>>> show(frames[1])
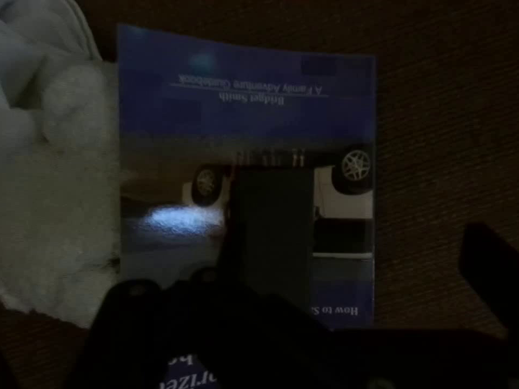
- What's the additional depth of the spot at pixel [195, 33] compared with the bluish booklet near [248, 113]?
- The gap is 3.8 cm.
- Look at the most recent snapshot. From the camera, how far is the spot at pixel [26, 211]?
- About 20.8 cm from the camera.
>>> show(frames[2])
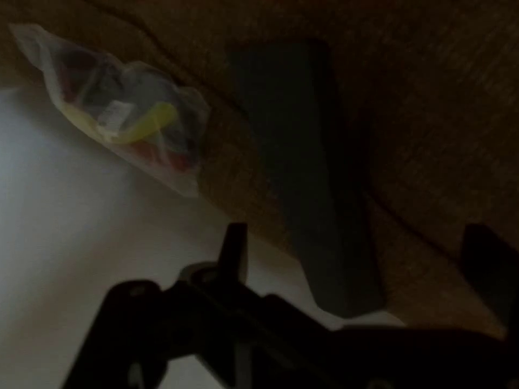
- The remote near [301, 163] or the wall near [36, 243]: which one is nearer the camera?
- The remote, I think.
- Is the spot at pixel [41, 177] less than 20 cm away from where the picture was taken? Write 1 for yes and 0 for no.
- 0
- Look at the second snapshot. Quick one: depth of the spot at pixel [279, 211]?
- It's 22.0 cm away.
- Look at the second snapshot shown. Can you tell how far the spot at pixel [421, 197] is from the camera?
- 17.3 cm from the camera.
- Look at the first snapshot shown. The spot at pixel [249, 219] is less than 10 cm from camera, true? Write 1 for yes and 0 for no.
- 0
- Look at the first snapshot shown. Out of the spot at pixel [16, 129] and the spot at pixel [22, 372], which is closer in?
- Closer: the spot at pixel [16, 129]
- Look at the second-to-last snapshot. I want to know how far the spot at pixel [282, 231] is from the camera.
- The spot at pixel [282, 231] sits about 22.7 cm away.
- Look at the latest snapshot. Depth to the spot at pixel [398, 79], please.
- About 16.2 cm.
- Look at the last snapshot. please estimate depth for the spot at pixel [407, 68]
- The spot at pixel [407, 68] sits about 15.9 cm away.
